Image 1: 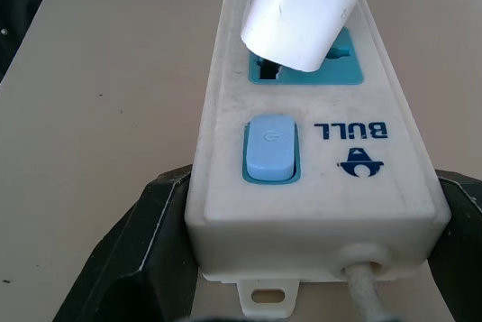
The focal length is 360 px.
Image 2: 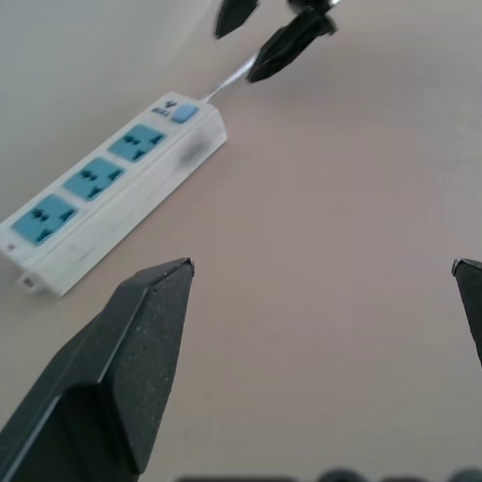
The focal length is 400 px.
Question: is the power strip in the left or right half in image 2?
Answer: Left

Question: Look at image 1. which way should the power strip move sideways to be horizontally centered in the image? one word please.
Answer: Left

